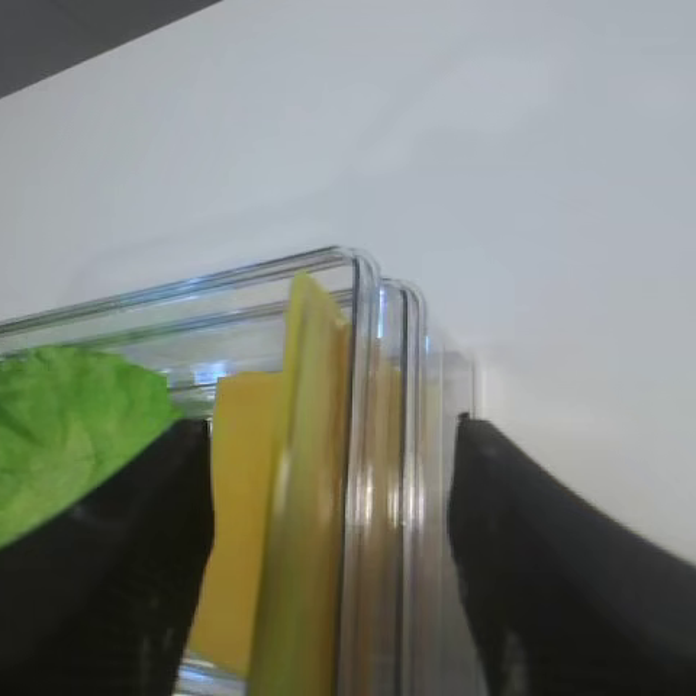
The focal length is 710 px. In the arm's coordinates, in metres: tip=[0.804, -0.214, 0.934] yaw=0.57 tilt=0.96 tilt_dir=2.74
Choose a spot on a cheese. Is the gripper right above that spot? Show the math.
Cheese: at (308, 479)
Where the gripper would land: (552, 520)
Gap right in the picture ≈ -0.014 m
Gap up in the picture ≈ 0.002 m
Picture right, in the arm's axes = (cos(yaw), sin(yaw)) = (cos(0.57), sin(0.57)) = (0.842, 0.540)
Picture up, in the arm's axes = (-sin(yaw), cos(yaw)) = (-0.540, 0.842)
Move = gap right × picture right + gap up × picture up = -0.014 × (0.842, 0.540) + 0.002 × (-0.540, 0.842) = (-0.013, -0.006) m
Target = tip + move = (0.804, -0.214) + (-0.013, -0.006) = (0.791, -0.220) m
Length of the move = √((-0.013)² + (-0.006)²) = 0.014 m
Lined up (within 0.02 m)? 0.014 < 0.02, so yes
